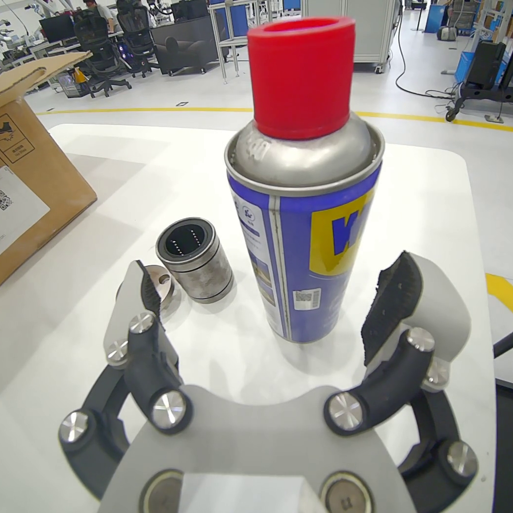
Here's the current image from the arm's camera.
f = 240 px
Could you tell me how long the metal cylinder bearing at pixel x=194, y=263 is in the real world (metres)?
0.082 metres

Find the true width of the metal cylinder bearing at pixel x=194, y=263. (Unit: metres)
0.047 metres

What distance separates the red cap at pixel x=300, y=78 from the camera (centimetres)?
6.5 centimetres

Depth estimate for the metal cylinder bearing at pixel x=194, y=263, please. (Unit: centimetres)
18.3 centimetres

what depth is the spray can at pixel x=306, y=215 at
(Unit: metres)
0.082 metres

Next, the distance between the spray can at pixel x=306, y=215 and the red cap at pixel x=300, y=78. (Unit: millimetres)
41 millimetres

